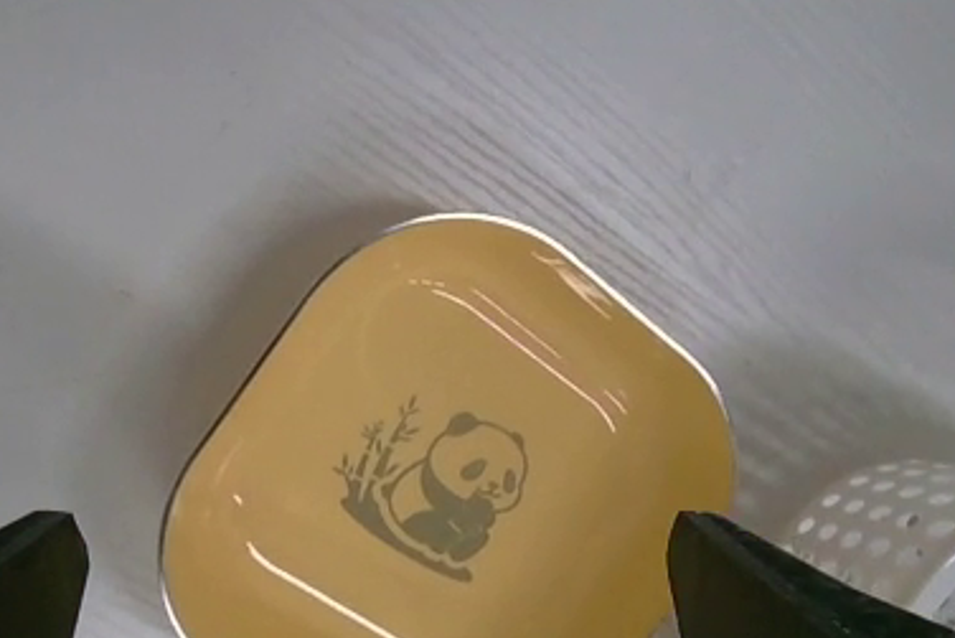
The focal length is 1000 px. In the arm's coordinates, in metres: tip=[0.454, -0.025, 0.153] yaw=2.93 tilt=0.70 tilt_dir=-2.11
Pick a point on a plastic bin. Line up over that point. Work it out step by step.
Plastic bin: pixel (938, 588)
Where the gripper would land: (269, 386)
Offset right in the picture ≈ 0.153 m
Offset up in the picture ≈ -0.047 m
Picture right, in the arm's axes = (cos(yaw), sin(yaw)) = (cos(2.93), sin(2.93)) = (-0.978, 0.210)
Picture up, in the arm's axes = (-sin(yaw), cos(yaw)) = (-0.210, -0.978)
Move = offset right × picture right + offset up × picture up = 0.153 × (-0.978, 0.210) + (-0.047) × (-0.210, -0.978) = (-0.140, 0.078) m
Target = tip + move = (0.454, -0.025) + (-0.140, 0.078) = (0.314, 0.053) m
Distance to move = √((-0.140)² + 0.078²) = 0.160 m
Lined up before the move (within 0.02 m)? 0.160 ≥ 0.02, so no
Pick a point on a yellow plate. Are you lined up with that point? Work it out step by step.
Yellow plate: pixel (450, 491)
Where the gripper would land: (269, 386)
Offset right in the picture ≈ 0.054 m
Offset up in the picture ≈ -0.038 m
Picture right, in the arm's axes = (cos(yaw), sin(yaw)) = (cos(2.93), sin(2.93)) = (-0.978, 0.210)
Picture up, in the arm's axes = (-sin(yaw), cos(yaw)) = (-0.210, -0.978)
Move = offset right × picture right + offset up × picture up = 0.054 × (-0.978, 0.210) + (-0.038) × (-0.210, -0.978) = (-0.045, 0.049) m
Target = tip + move = (0.454, -0.025) + (-0.045, 0.049) = (0.409, 0.024) m
Distance to move = √((-0.045)² + 0.049²) = 0.067 m
Lined up (within 0.02 m)? 0.067 ≥ 0.02, so no
